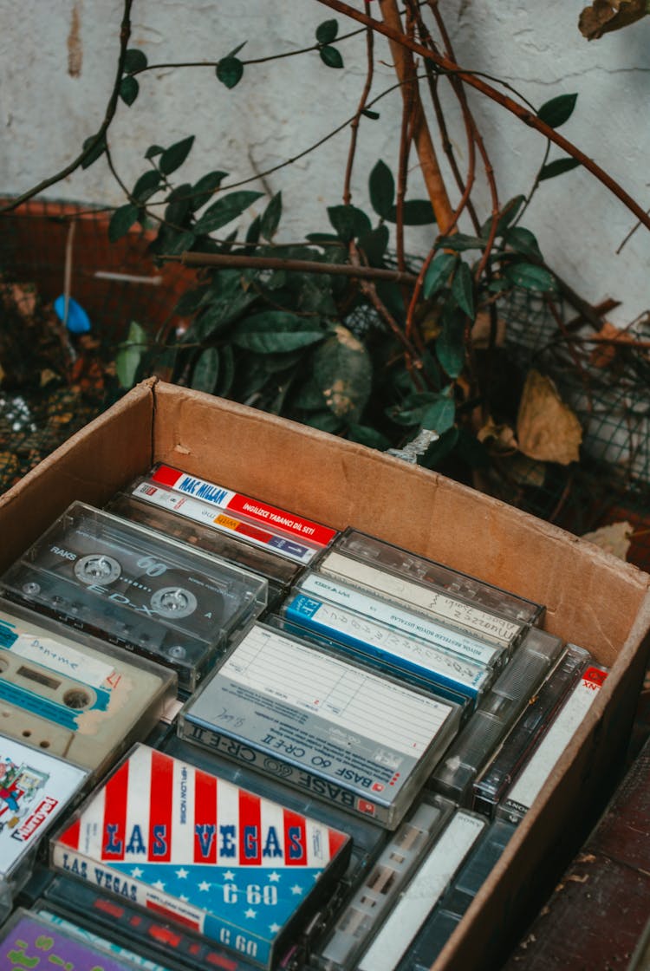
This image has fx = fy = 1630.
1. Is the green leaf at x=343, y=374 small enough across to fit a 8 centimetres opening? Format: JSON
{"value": true}
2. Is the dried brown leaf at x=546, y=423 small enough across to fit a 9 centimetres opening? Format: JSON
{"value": true}
